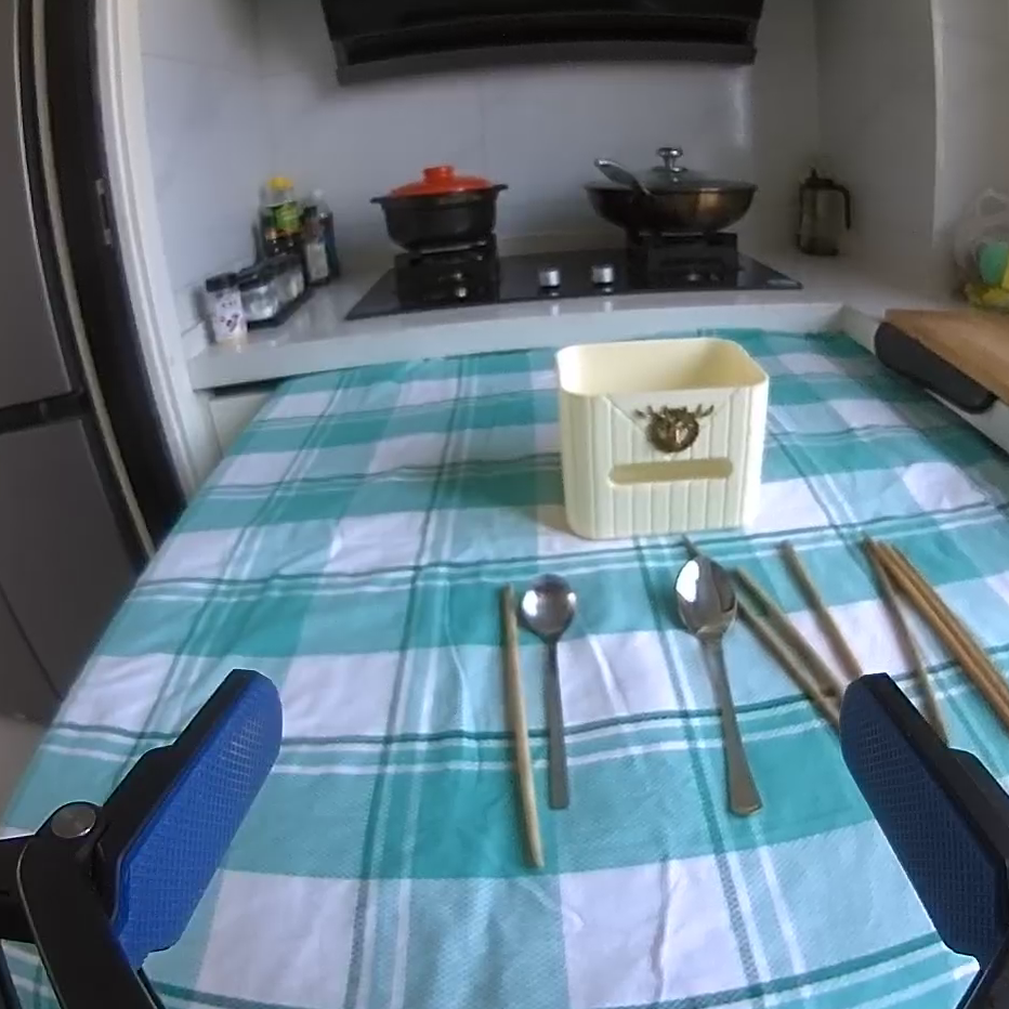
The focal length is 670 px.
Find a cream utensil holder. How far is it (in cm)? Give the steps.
Location: (660, 422)
Edges: (560, 443), (763, 431)
Size in pixels = sqrt((763 - 560)**2 + (443 - 431)**2) = 203 px
Physical size ~ 15.7 cm
Distance from the camera = focal length * physical size / size in pixels = 670 * 15.7 / 203 = 51.8 cm
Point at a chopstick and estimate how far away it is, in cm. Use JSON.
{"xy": [510, 632], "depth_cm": 44.3}
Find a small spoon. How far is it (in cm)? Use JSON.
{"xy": [703, 584], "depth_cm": 45.0}
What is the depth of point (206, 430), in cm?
96.2
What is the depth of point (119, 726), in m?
0.362
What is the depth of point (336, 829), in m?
0.307
